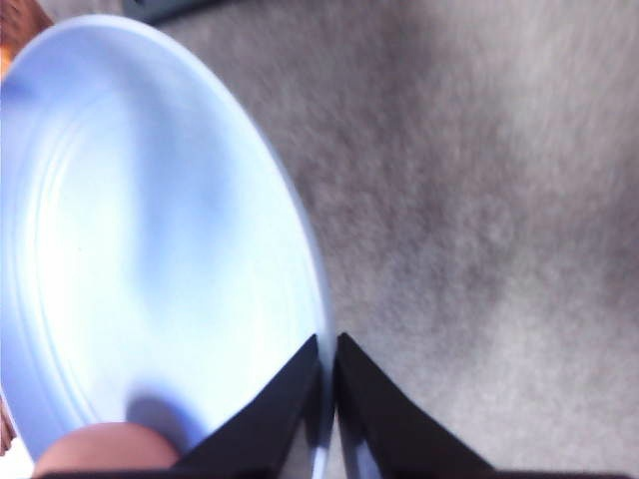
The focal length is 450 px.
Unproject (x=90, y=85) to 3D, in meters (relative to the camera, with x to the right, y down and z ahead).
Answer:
(-0.083, -0.053, 0.158)

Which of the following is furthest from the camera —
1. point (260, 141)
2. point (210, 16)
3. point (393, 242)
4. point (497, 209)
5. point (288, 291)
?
point (210, 16)

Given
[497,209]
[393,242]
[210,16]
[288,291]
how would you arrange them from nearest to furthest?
[288,291]
[497,209]
[393,242]
[210,16]

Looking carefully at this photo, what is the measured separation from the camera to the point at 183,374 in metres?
0.171

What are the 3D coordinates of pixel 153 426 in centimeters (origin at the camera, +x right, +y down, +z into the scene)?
(-7.0, 7.5, 18.1)

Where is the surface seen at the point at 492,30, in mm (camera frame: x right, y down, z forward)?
(58, -73, 160)

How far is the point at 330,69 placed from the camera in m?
0.200

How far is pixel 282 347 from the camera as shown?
137mm

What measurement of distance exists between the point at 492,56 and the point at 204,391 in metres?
0.158

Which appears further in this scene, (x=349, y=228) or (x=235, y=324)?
(x=349, y=228)

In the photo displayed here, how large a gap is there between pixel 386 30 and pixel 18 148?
15.8cm

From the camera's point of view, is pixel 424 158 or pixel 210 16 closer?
pixel 424 158

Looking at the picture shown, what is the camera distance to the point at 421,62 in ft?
0.576

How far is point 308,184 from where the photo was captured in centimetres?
20.6

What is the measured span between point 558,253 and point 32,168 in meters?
0.208

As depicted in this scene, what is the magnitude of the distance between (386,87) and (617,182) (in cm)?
9.0

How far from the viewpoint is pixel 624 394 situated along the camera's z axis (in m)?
0.136

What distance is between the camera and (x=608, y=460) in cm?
13.9

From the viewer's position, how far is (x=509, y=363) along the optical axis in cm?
15.6

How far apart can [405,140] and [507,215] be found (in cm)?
4.9

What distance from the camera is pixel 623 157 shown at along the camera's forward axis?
0.450 feet

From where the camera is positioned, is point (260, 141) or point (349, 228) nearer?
point (260, 141)

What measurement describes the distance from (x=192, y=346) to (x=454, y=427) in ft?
0.332
